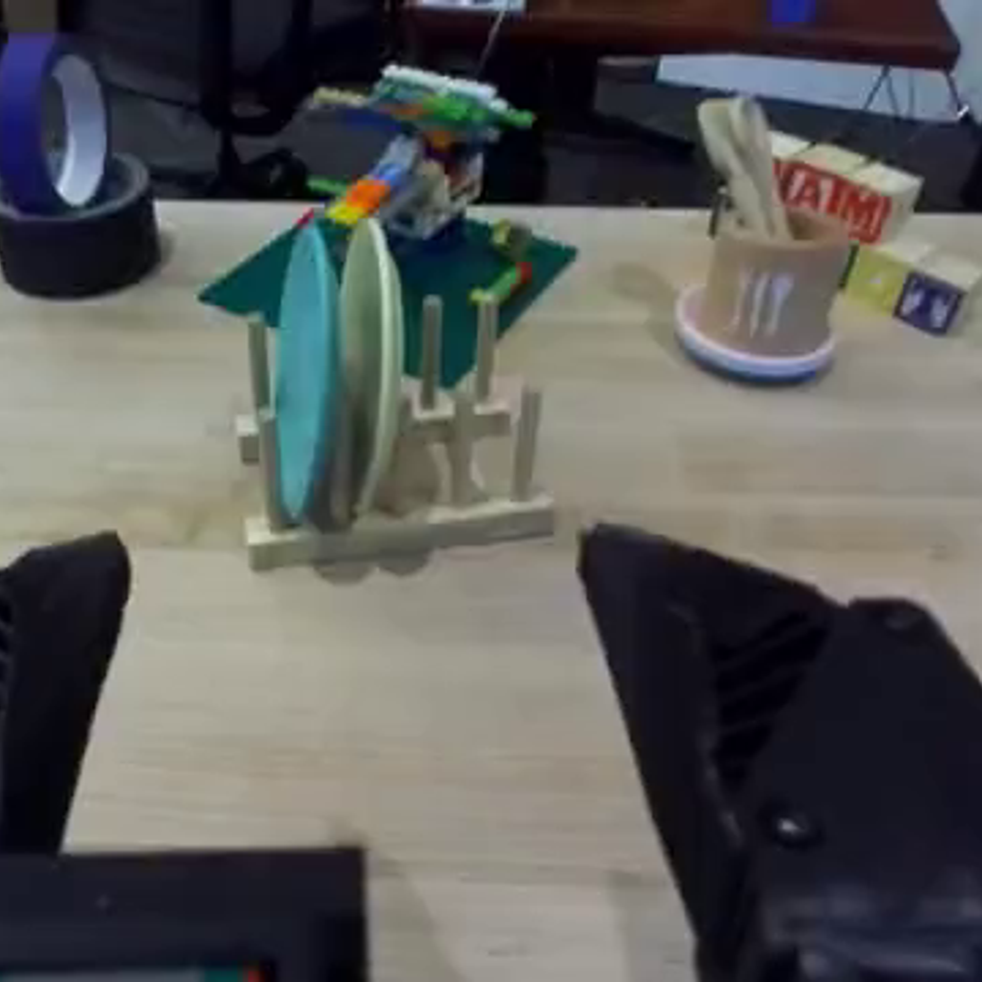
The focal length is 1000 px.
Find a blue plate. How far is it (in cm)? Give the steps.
Location: (309, 358)
Edge pixels: (306, 227), (306, 519)
Size in pixels = 519 − 227 = 292 px
Real size ≈ 11.0 cm
Depth = focal length × real size / size in pixels = 1000 × 11.0 / 292 = 37.7 cm
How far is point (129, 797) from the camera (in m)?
0.330
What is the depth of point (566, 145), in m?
2.489
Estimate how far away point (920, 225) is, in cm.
62.1
